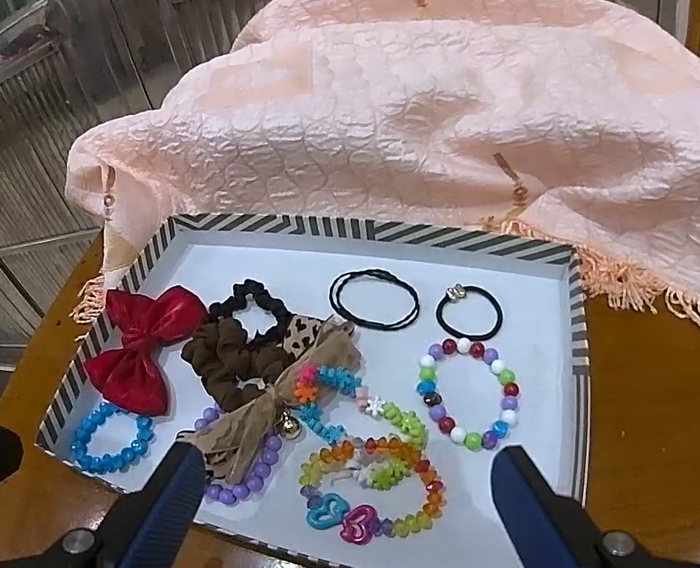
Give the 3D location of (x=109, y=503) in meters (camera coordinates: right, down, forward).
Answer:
(-0.161, 0.142, 0.241)

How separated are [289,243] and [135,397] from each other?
6.70 inches

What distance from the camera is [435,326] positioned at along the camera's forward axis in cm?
29.8

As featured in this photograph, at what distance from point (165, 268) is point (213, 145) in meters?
0.113

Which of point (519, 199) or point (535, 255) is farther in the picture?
point (519, 199)

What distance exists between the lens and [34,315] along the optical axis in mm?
1192

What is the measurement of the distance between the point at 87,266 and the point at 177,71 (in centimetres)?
37.0

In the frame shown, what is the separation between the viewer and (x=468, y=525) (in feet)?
0.678

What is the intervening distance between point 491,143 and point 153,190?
0.993ft

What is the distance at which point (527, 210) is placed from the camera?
1.151 ft

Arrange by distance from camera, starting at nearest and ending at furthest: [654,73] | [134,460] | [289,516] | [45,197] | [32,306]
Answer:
[289,516]
[134,460]
[654,73]
[45,197]
[32,306]

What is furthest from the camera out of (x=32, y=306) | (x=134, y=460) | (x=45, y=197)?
(x=32, y=306)

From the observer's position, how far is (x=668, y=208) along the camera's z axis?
270 mm

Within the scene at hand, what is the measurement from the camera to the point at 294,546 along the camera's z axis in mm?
212

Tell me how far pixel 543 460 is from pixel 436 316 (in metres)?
0.120

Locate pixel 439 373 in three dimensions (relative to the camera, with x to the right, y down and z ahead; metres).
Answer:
(0.056, 0.055, 0.274)

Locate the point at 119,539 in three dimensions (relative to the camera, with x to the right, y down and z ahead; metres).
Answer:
(-0.045, 0.048, 0.068)

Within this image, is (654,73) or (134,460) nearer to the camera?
(134,460)

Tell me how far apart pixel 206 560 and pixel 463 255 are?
26.6cm

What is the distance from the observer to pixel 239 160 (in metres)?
0.356

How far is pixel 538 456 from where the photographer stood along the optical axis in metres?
0.227

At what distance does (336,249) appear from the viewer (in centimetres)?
35.4

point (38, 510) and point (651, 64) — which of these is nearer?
point (38, 510)
